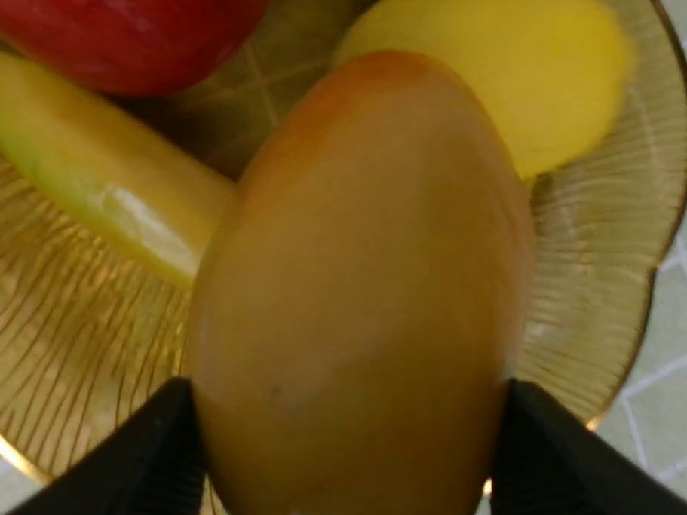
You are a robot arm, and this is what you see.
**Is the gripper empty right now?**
No, it's holding something.

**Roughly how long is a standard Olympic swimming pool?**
An Olympic swimming pool is 50 meters long.

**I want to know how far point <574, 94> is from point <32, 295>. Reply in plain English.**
Roughly 16.5 cm in a straight line.

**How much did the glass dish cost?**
Can't tell from the photo.

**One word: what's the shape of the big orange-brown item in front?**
Oval

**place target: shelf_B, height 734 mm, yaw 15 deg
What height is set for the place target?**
734 mm

